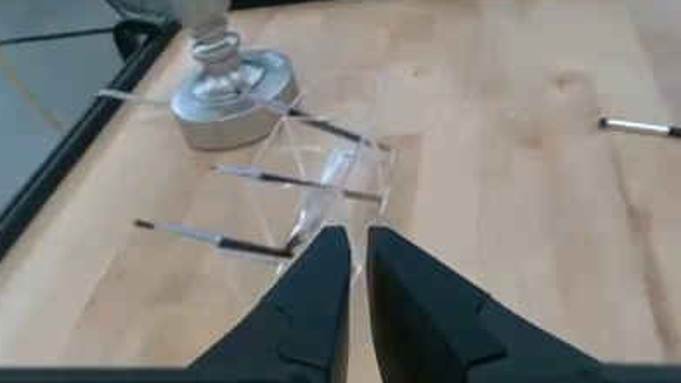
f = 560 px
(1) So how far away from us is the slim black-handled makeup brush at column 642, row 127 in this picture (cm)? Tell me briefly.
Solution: Roughly 42.5 centimetres from the viewpoint.
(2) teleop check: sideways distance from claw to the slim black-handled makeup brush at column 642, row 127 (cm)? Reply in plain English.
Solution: 25.1 centimetres right to line up with the slim black-handled makeup brush at column 642, row 127.
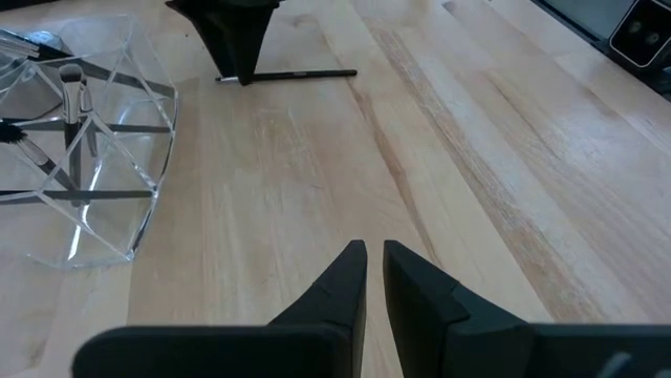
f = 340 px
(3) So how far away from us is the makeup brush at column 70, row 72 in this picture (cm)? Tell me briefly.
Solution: Roughly 15.5 centimetres from the viewpoint.
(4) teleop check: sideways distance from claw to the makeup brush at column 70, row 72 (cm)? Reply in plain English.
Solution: 13.3 centimetres left to line up with the makeup brush at column 70, row 72.
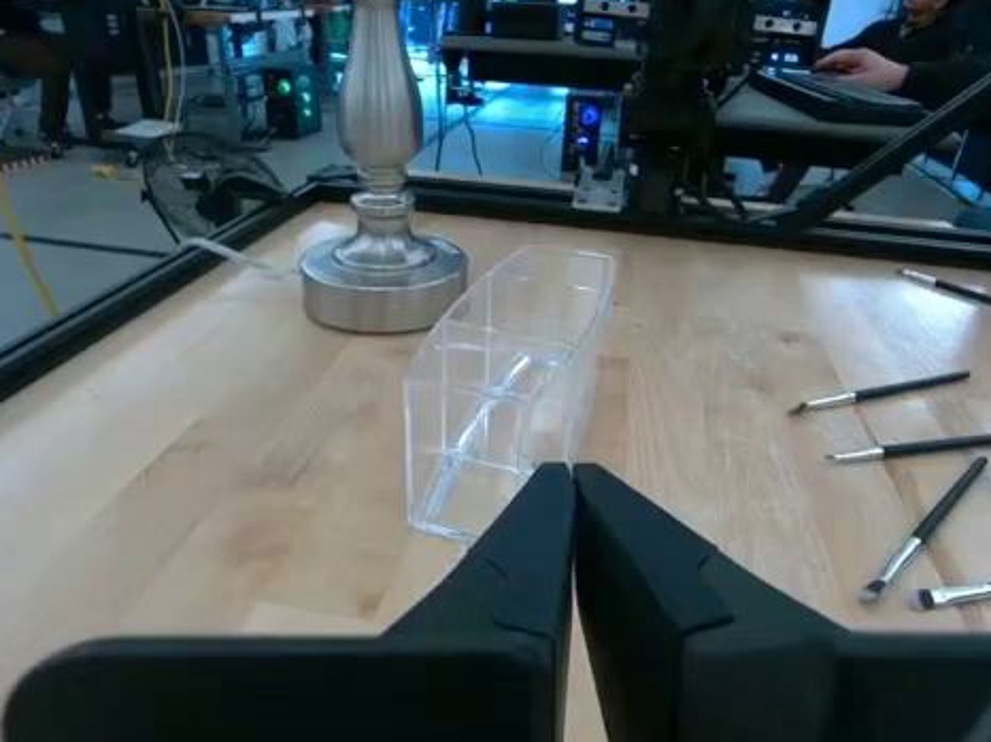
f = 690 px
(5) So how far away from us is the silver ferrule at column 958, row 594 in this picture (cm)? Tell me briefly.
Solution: Roughly 29.1 centimetres from the viewpoint.
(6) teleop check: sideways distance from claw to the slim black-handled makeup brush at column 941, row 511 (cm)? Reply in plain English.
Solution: 20.8 centimetres right to line up with the slim black-handled makeup brush at column 941, row 511.
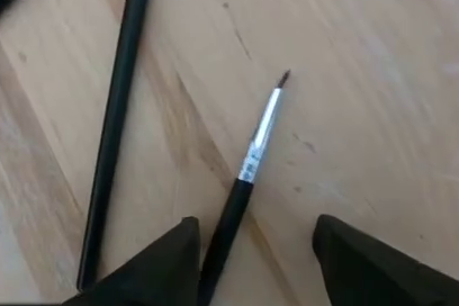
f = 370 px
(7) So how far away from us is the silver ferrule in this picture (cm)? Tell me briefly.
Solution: Roughly 9.1 centimetres from the viewpoint.
